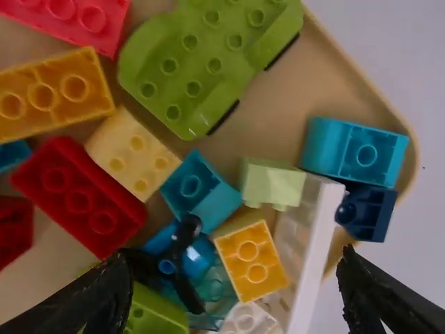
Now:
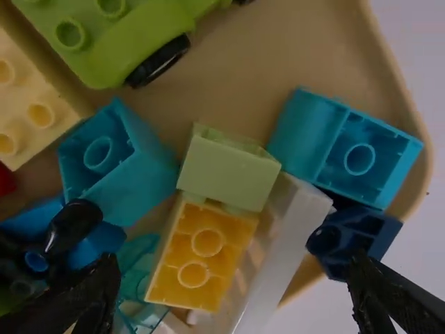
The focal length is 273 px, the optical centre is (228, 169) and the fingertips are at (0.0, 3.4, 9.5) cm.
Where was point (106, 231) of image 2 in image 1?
[201, 241]
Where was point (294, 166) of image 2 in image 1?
[323, 168]
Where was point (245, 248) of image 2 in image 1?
[293, 233]
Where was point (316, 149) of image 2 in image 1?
[335, 154]
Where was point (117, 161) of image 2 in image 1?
[208, 189]
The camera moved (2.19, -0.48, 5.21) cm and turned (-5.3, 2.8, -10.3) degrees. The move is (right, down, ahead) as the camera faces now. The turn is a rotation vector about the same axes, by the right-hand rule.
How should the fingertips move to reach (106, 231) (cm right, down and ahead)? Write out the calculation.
In image 1: (201, 241)
Lens distortion: small
Corrected for the turn = (201, 241) rotated by (5.3, -2.8, 10.3) degrees = (178, 208)
Shift in x = 178 − 106 = 72 px
Pixels from centre = 178 − 228 = -50 px
Depth = (focal length × move right − pixels from centre × move ahead) ÷ shift = (273 × 2.19 − (-50) × 5.21) ÷ 72 = (597.87 − (-260.5)) ÷ 72 = 858.37 ÷ 72 = 11.9 cm
Right of the camera = (x − centre x) × depth ÷ focal length = (106 − 228) × 11.9 ÷ 273 = -5.3 cm
Down from the camera = (y − centre y) × depth ÷ focal length = (231 − 169) × 11.9 ÷ 273 = 2.7 cm
From the fingertips = (right, down, depth) − fingertips = (-5.3, 2.7, 11.9) − (0.0, 3.4, 9.5) = (-5.3, -0.7, 2.4) cm
Between the fingers? no
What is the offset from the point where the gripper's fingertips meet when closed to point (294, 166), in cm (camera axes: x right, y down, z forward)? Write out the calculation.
In image 1: (323, 168)
Lens distortion: small
Corrected for the turn = (323, 168) rotated by (5.3, -2.8, 10.3) degrees = (309, 159)
Shift in x = 309 − 294 = 15 px
Pixels from centre = 309 − 228 = 81 px
Depth = (focal length × move right − pixels from centre × move ahead) ÷ shift = (273 × 2.19 − 81 × 5.21) ÷ 15 = (597.87 − 422.01) ÷ 15 = 175.86 ÷ 15 = 11.7 cm
Right of the camera = (x − centre x) × depth ÷ focal length = (294 − 228) × 11.7 ÷ 273 = 2.8 cm
Down from the camera = (y − centre y) × depth ÷ focal length = (166 − 169) × 11.7 ÷ 273 = -0.1 cm
From the fingertips = (right, down, depth) − fingertips = (2.8, -0.1, 11.7) − (0.0, 3.4, 9.5) = (2.8, -3.5, 2.2) cm
Between the fingers? no
